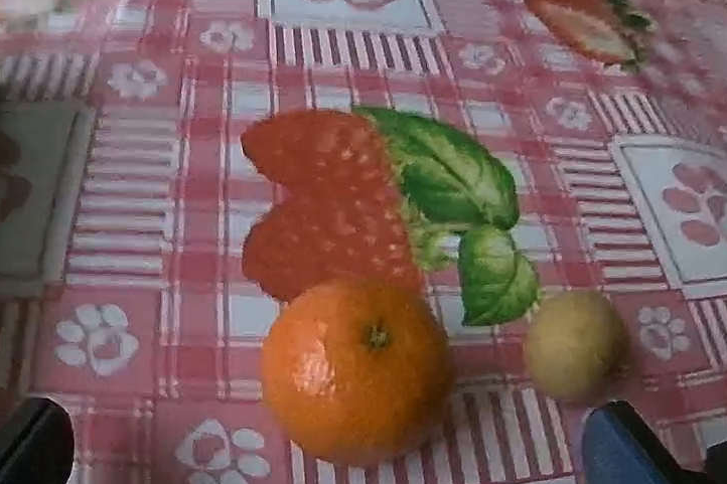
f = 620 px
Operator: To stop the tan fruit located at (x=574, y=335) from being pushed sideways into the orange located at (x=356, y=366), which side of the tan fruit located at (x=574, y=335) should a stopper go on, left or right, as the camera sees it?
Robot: Left.
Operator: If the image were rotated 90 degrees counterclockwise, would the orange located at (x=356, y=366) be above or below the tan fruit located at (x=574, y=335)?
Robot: Below.
